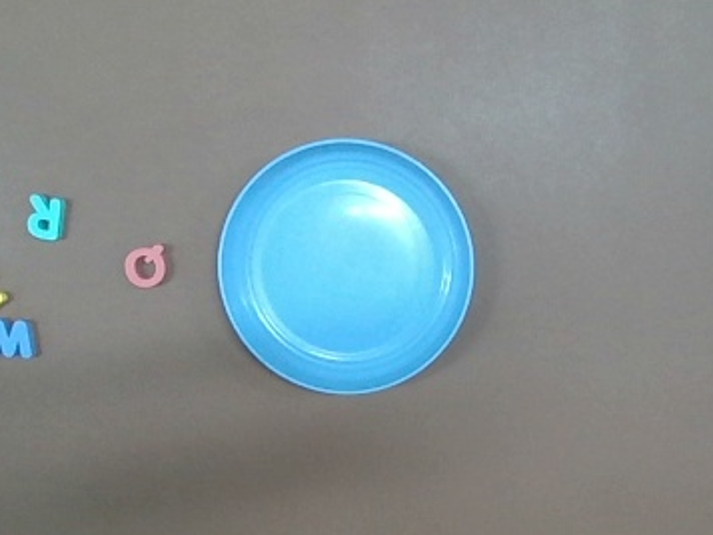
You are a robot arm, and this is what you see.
Estimate the blue plate's real width, not how big it looks in the image. (in millimetres) Tell me briefly.
Answer:
Something like 195 millimetres.
